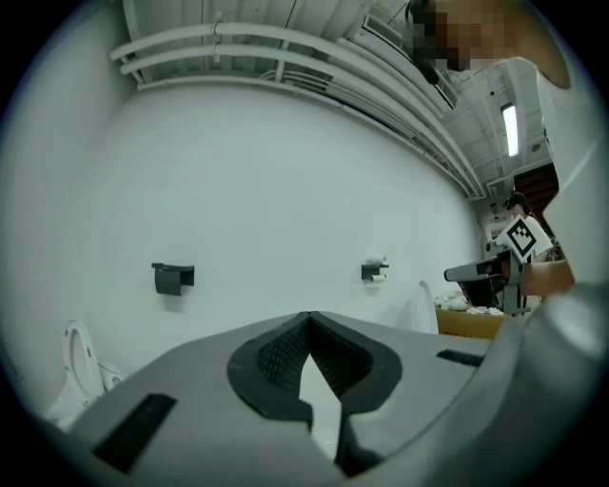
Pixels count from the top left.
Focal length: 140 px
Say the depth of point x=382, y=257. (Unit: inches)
34.0 in
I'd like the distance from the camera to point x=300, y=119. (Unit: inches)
36.9 in
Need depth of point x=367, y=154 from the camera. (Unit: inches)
44.6 in
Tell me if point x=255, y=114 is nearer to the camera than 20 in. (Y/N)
N
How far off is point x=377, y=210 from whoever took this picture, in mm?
1054 mm
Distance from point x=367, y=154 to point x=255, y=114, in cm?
98.9 cm
